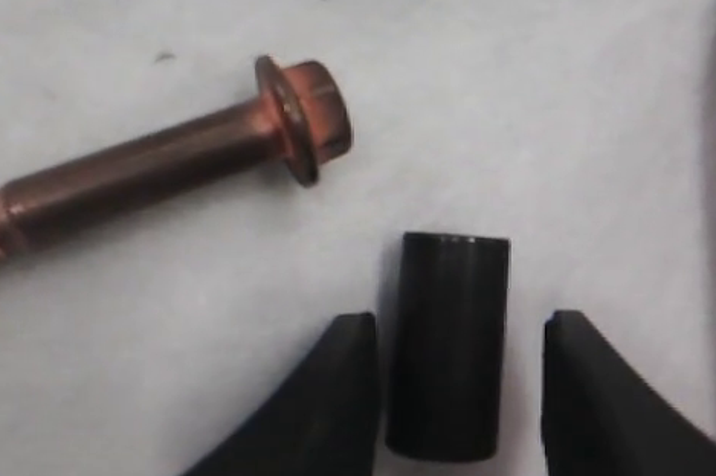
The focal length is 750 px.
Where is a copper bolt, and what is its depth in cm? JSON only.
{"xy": [162, 162], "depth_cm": 10.7}
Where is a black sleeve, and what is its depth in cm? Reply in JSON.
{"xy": [448, 345], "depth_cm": 11.8}
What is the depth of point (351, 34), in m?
0.13
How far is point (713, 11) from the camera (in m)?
0.16
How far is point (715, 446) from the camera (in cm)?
8.4
